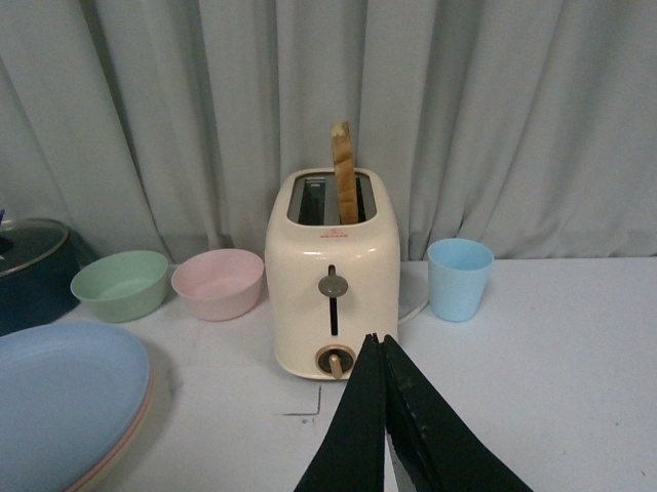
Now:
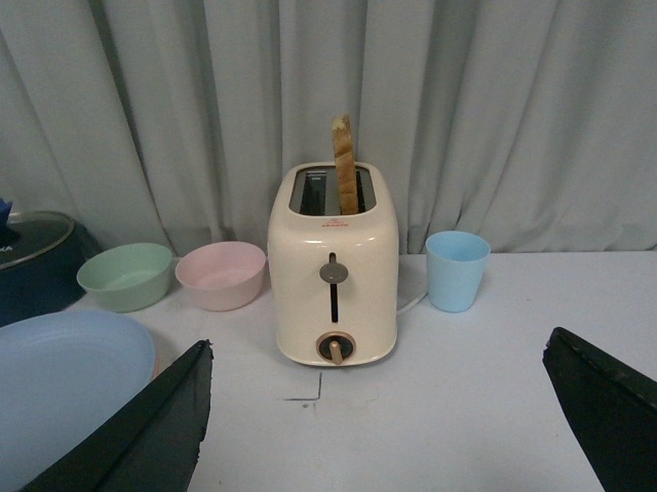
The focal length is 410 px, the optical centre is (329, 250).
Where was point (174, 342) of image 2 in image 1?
[169, 354]
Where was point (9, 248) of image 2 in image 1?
[1, 257]
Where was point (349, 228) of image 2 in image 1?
[349, 238]
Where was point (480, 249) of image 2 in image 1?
[483, 258]
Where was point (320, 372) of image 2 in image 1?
[320, 386]
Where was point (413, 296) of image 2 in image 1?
[414, 305]
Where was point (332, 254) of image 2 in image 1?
[331, 266]
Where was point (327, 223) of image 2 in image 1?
[327, 234]
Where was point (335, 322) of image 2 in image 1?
[334, 335]
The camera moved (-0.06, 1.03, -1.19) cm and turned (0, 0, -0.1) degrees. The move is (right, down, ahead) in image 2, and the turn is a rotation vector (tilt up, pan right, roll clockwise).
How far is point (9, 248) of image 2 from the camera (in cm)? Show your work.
Same point in image 1: (1, 257)
Lens distortion: small
With the camera's turn undone = (1, 257) rotated by (0, 0, 0.1) degrees = (1, 256)
Disparity in x = 1 - 9 = -8 px, too small to triangulate
Estimated depth ≈ 49.3 cm
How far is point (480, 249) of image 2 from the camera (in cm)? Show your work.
Same point in image 1: (483, 258)
Lens distortion: small
With the camera's turn undone = (483, 258) rotated by (0, 0, 0.1) degrees = (483, 258)
Disparity in y = 258 - 249 = 9 px, too small to triangulate
Estimated depth ≈ 49.9 cm
